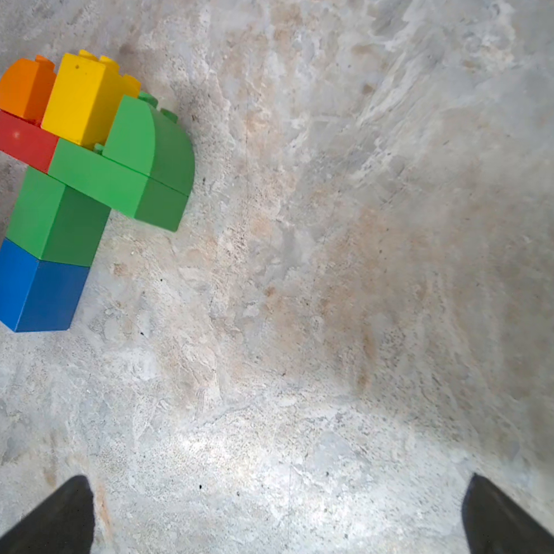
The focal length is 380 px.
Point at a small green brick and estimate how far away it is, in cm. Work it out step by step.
Pixel: (59, 222)
Edges: (44, 260), (69, 187)
Span in pixels = sqrt((69 - 44)**2 + (260 - 187)**2) = 77 px
Real span ~ 3.9 cm
Depth = focal length * real span / span in pixels = 380 * 3.9 / 77 = 19.2 cm
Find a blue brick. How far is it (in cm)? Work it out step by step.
Pixel: (33, 289)
Edges: (19, 331), (44, 261)
Span in pixels = sqrt((44 - 19)**2 + (331 - 261)**2) = 74 px
Real span ~ 3.9 cm
Depth = focal length * real span / span in pixels = 380 * 3.9 / 74 = 20.0 cm
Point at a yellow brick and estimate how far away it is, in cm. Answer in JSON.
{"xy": [89, 86], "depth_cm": 18.6}
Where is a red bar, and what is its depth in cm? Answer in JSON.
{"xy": [18, 138], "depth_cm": 20.7}
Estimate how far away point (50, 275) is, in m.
0.208
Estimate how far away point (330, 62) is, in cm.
17.8
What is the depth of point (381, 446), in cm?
15.7
